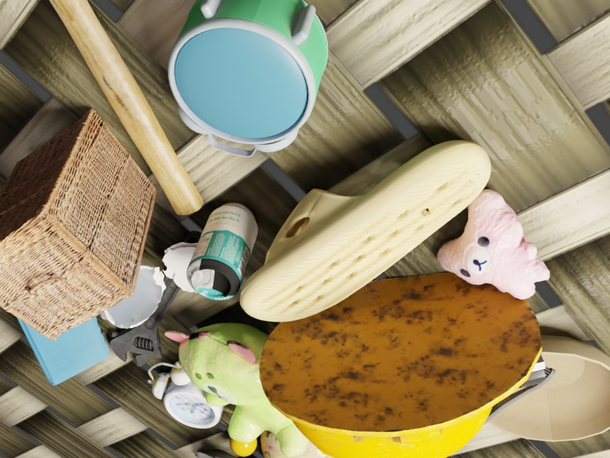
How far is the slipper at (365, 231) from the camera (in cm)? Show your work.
Opposite edges: (243, 310), (474, 143)
True size parallel to the image plane ≈ 27.0 cm
Apparent size = √((474 - 243)² + (310 - 143)²) = 285 px
Focal length ≈ 630 px
Depth = focal length × true size / apparent size = 630 × 27.0 / 285 = 59.7 cm
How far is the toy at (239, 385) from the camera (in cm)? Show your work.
Opposite edges: (165, 333), (306, 450)
True size parallel to the image plane ≈ 22.7 cm
Apparent size = √((306 - 165)² + (450 - 333)²) = 183 px
Depth = focal length × true size / apparent size = 630 × 22.7 / 183 = 78.1 cm
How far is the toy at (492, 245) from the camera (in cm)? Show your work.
Opposite edges: (466, 223), (549, 279)
True size parallel to the image plane ≈ 9.2 cm
Apparent size = √((549 - 466)² + (279 - 223)²) = 100 px
Depth = focal length × true size / apparent size = 630 × 9.2 / 100 = 58.0 cm
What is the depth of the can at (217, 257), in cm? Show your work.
Opposite edges: (241, 204), (206, 298)
True size parallel to the image plane ≈ 10.2 cm
Apparent size = √((241 - 206)² + (298 - 204)²) = 100 px
Depth = focal length × true size / apparent size = 630 × 10.2 / 100 = 64.3 cm
